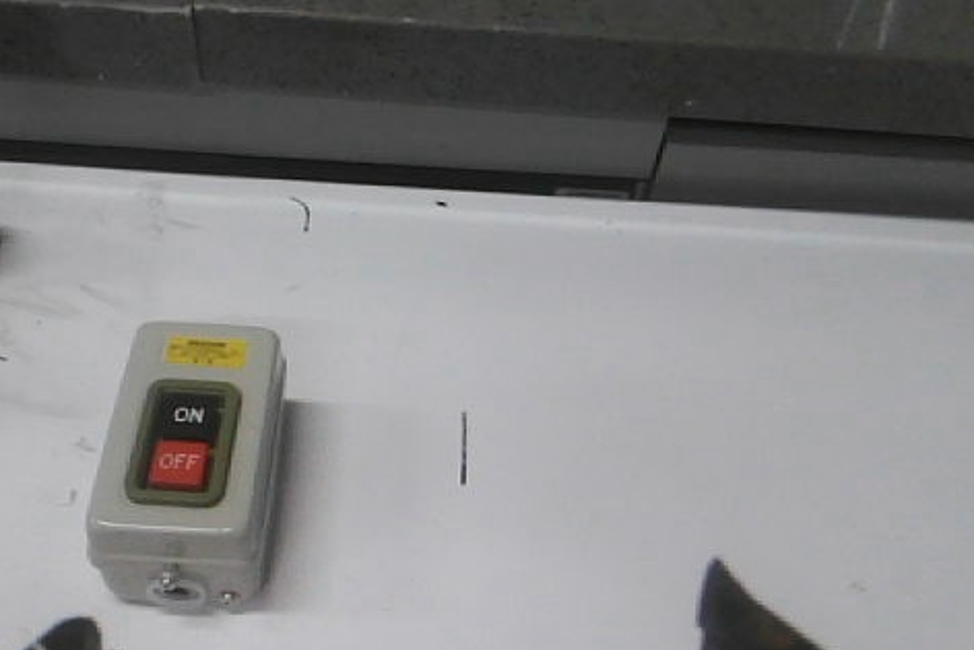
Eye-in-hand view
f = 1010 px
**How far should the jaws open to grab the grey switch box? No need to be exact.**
around 6 centimetres

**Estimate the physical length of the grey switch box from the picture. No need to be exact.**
around 11 centimetres

